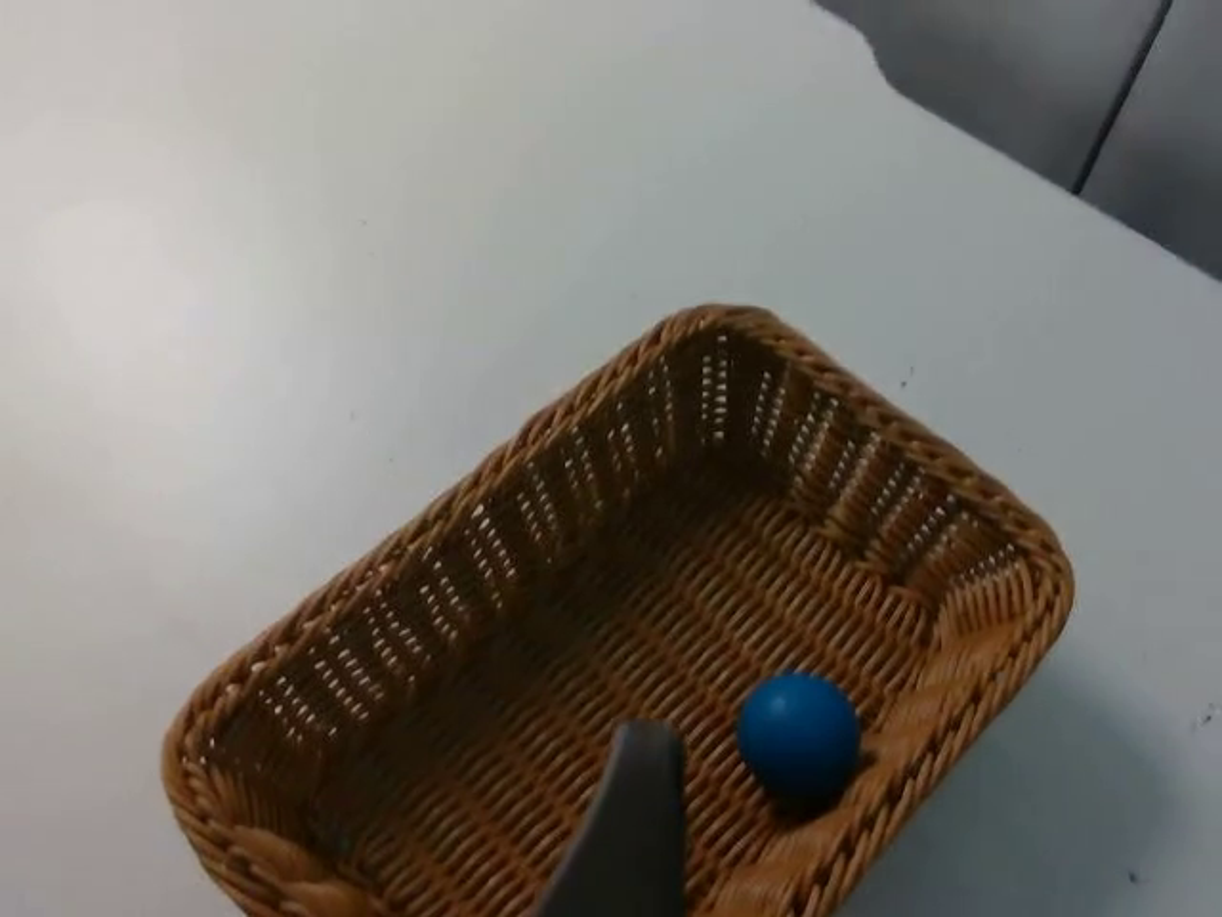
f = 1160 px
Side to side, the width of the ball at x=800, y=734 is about 4.4 centimetres.
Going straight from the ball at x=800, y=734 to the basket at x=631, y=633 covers 9.2 centimetres.
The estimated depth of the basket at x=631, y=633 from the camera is 48.1 centimetres.
